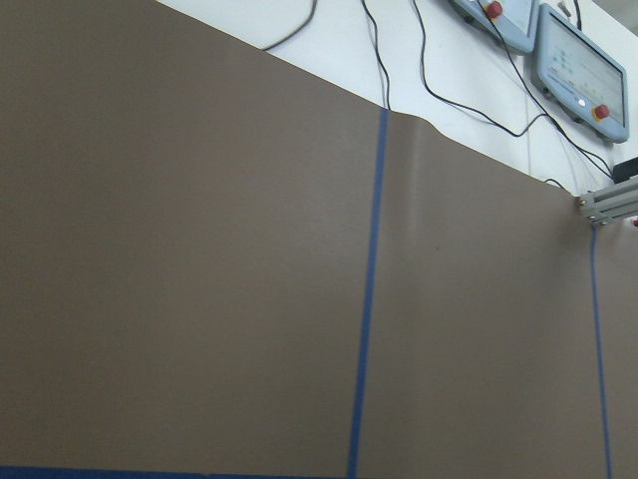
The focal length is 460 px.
Let me know the depth of the point at (61, 203).
A: 14 inches B: 29 inches C: 63 inches D: 135 inches
-> A
Order the point at (224, 330) and the point at (391, 365) by distance to the camera: which is closest?
A: the point at (391, 365) B: the point at (224, 330)
-> B
From where this photo was taken, how far away is the point at (234, 276)?
A: 9 inches B: 16 inches
-> B
From where this photo was taken, how far away is the point at (612, 73)?
A: 79 inches B: 20 inches C: 40 inches
-> C
So how far away from us is the point at (19, 330) in this picture?
A: 3 inches B: 13 inches C: 6 inches
-> B
So how far away from us is the point at (121, 60) in this picture?
A: 3 inches B: 5 inches C: 16 inches D: 9 inches
-> C
